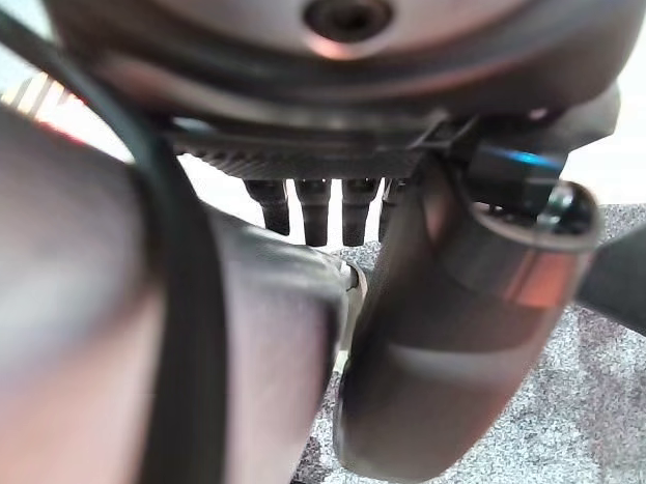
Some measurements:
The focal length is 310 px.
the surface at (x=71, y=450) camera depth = 38 millimeters
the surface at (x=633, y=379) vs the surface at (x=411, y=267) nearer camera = the surface at (x=411, y=267)
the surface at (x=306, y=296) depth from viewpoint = 79 millimeters
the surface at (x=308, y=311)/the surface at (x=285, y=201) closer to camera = the surface at (x=308, y=311)
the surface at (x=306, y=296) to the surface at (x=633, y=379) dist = 610 millimeters
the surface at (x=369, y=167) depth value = 78 millimeters
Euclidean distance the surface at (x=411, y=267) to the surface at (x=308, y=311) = 30 millimeters
